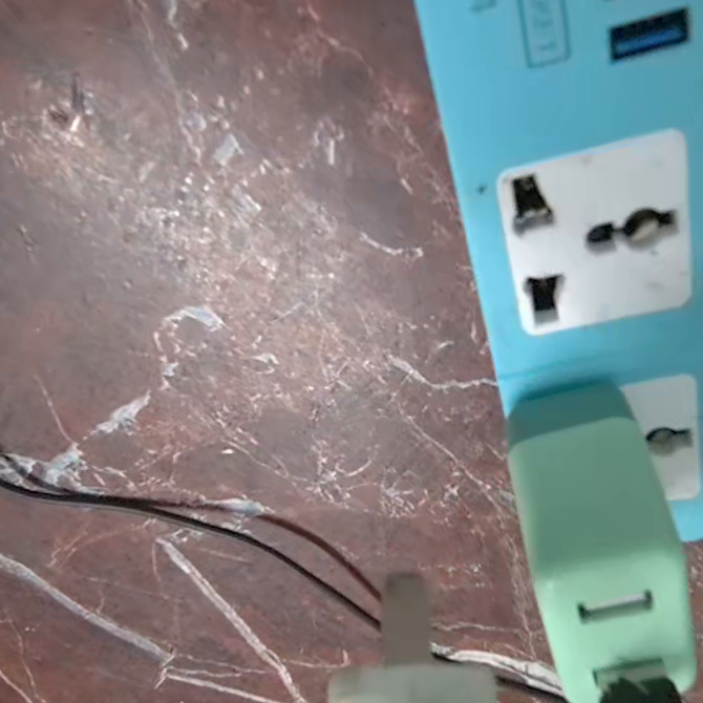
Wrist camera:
Input: If this photo were flipped left to right, which half would the green adapter seen at [606, 555] appear in, right or left?
Output: left
Input: From which side should air be blown at the green adapter seen at [606, 555] to move it away from the photo's middle, left or right?
Output: left
